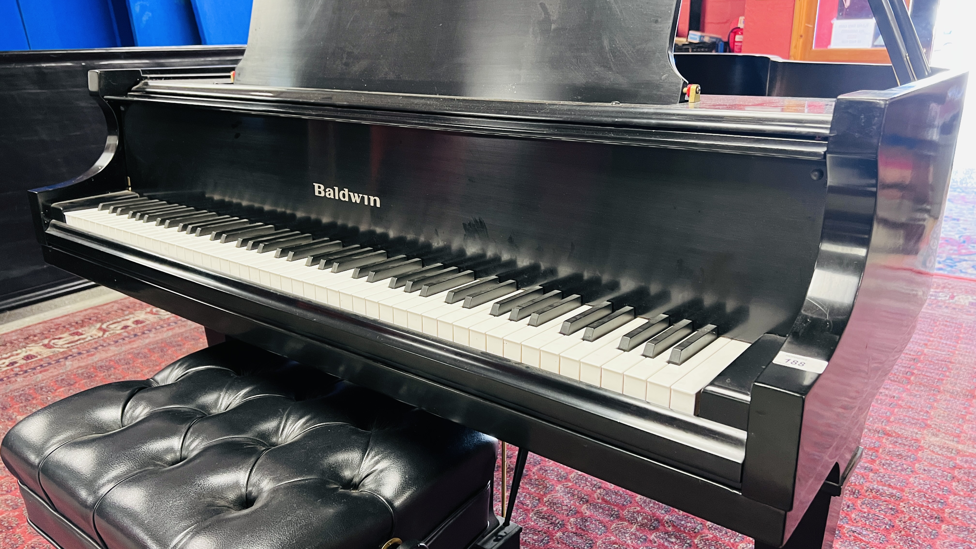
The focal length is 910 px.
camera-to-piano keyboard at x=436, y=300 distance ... 1.39 m
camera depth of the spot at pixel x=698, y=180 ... 1.24 m
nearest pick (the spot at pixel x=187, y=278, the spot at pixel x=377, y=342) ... the spot at pixel x=377, y=342
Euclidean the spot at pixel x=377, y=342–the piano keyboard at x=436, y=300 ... 0.11 m
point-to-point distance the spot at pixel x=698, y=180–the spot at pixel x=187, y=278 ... 0.97 m
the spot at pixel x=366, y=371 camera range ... 1.44 m
